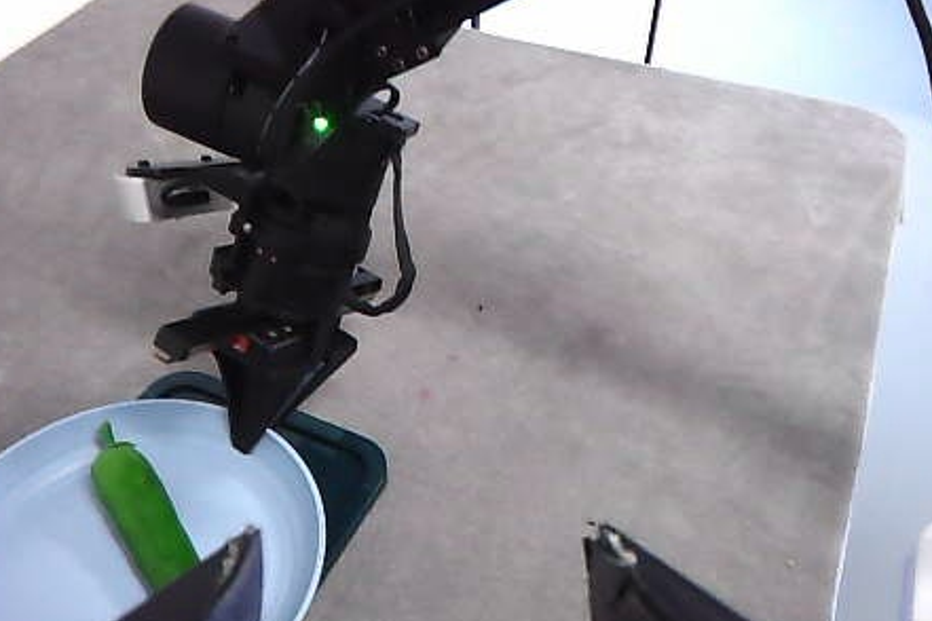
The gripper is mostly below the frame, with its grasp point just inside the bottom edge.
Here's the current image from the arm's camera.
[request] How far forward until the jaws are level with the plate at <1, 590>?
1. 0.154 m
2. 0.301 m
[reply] 2
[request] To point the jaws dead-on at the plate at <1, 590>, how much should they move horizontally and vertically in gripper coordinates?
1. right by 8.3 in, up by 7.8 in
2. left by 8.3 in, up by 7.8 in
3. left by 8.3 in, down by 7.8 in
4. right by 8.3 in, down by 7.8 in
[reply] 3
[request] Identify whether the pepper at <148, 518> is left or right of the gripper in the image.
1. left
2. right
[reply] 1
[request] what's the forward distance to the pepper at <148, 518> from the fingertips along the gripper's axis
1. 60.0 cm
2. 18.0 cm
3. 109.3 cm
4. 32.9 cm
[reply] 4
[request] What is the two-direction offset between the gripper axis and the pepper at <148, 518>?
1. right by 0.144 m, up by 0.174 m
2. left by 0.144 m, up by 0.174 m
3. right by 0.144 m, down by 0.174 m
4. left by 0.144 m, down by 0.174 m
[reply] 4
